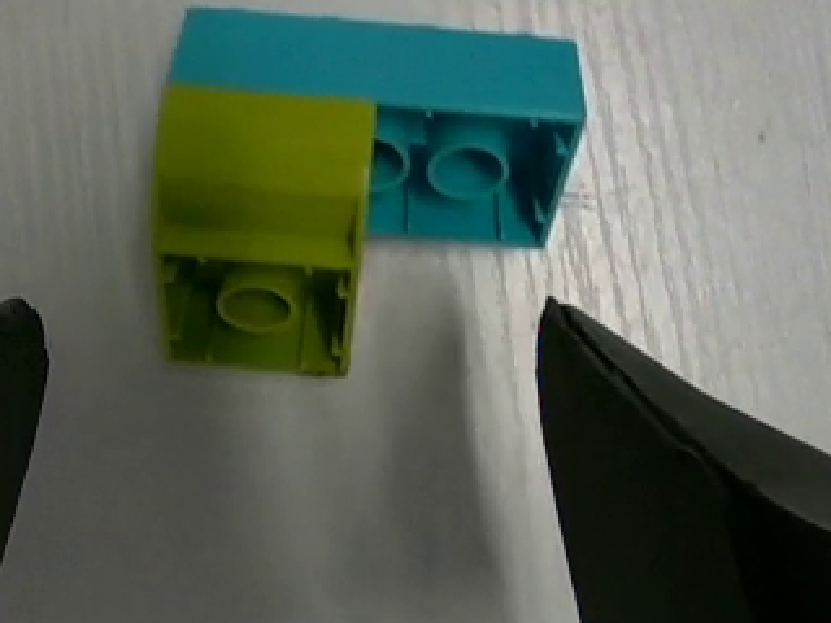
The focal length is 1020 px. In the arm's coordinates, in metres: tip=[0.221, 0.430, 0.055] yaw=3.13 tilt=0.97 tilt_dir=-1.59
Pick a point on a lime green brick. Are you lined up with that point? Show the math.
Lime green brick: pixel (263, 175)
Spot straight below the gripper: (290, 325)
Gap right in the picture ≈ -0.004 m
Gap up in the picture ≈ 0.022 m
Picture right, in the arm's axes = (cos(yaw), sin(yaw)) = (cos(3.13), sin(3.13)) = (-1.000, 0.012)
Picture up, in the arm's axes = (-sin(yaw), cos(yaw)) = (-0.012, -1.000)
Move = gap right × picture right + gap up × picture up = -0.004 × (-1.000, 0.012) + 0.022 × (-0.012, -1.000) = (0.004, -0.022) m
Target = tip + move = (0.221, 0.430) + (0.004, -0.022) = (0.225, 0.408) m
Length of the move = √(0.004² + (-0.022)²) = 0.022 m
Lined up (within 0.02 m)? 0.022 ≥ 0.02, so no
